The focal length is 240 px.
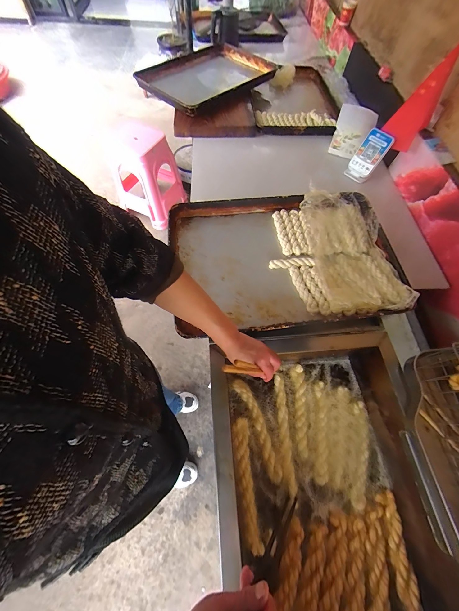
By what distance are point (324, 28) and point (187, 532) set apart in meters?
2.764

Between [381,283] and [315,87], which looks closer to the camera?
[381,283]

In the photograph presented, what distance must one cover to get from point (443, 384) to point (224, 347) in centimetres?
50.5

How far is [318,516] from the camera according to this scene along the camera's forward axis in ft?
1.769

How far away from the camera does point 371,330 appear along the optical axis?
618 mm

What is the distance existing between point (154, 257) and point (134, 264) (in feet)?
0.113

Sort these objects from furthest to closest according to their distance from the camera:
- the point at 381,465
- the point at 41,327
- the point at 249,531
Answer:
the point at 381,465 → the point at 249,531 → the point at 41,327

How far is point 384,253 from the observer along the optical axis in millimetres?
674

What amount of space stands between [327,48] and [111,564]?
278.2cm

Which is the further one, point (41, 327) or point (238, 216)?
point (238, 216)

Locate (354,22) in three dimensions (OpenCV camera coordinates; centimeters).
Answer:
(59.1, -133.8, 113.8)

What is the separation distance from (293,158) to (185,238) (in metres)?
0.797

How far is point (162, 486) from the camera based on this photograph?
1.331 ft

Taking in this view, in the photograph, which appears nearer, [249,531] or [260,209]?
[249,531]

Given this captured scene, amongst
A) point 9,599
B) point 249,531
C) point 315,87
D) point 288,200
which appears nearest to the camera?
point 249,531

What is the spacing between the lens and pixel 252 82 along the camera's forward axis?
3.676 feet

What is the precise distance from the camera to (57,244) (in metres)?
0.181

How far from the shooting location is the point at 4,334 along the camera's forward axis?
0.466 feet

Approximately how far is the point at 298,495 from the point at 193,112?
1.356 meters

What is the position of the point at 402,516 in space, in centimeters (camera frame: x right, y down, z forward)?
(38.9, 47.5, 54.3)

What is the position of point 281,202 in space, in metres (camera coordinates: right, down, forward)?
(0.160, -0.316, 0.742)

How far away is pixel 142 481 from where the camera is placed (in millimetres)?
374

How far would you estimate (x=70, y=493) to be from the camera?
0.173 m
